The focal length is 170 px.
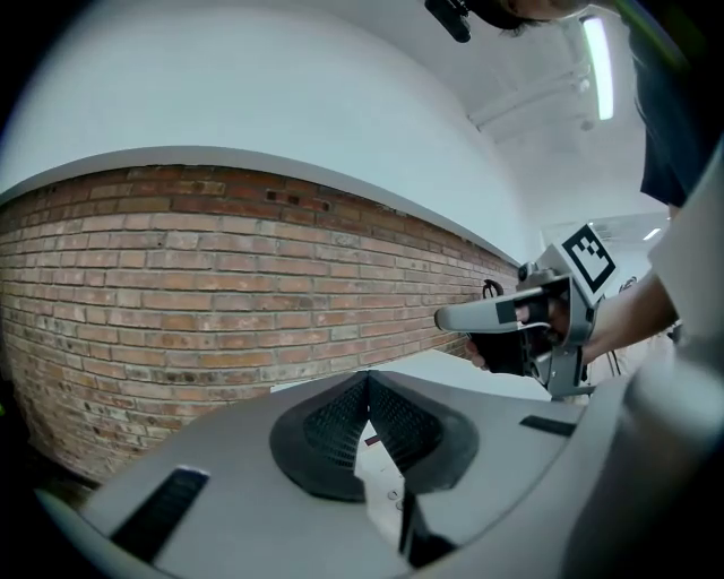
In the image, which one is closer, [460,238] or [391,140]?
[391,140]

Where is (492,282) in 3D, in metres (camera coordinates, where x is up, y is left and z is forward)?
(0.043, -0.828, 0.954)

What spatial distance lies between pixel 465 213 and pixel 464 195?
0.126m

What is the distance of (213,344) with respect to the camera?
1.292 ft

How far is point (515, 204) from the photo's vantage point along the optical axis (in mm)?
1668

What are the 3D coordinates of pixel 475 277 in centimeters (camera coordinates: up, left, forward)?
(8.5, -84.3, 116.3)

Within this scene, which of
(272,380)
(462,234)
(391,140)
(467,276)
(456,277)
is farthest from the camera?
(467,276)

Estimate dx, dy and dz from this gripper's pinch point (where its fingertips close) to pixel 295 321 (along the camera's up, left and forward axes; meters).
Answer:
(-0.054, 0.231, 0.419)

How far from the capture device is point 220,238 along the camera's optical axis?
40.7cm

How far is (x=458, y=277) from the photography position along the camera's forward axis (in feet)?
3.365

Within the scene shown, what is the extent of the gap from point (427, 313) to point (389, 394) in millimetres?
842

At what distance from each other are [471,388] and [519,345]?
0.473 m

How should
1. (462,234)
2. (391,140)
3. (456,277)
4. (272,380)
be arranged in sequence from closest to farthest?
(272,380) → (391,140) → (462,234) → (456,277)

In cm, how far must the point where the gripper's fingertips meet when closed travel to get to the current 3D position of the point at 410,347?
75.8

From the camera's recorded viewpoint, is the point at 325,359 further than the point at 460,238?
No

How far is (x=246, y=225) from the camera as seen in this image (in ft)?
1.466

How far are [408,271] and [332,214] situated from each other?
0.431 metres

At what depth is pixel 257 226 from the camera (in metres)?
0.464

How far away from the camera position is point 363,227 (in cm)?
66.3

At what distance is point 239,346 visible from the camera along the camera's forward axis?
1.428 ft

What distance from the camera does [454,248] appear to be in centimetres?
100.3

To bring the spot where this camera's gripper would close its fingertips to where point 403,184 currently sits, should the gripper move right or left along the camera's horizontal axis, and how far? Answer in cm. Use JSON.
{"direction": "right", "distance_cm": 14.2}

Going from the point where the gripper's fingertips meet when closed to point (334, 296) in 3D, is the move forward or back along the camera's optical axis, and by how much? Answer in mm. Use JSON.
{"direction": "forward", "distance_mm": 491}

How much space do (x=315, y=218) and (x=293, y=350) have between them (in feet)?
1.488

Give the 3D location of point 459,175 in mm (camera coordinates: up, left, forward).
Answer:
(687, -579, 848)

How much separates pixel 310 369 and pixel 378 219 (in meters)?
0.645

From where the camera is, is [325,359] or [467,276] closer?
[325,359]
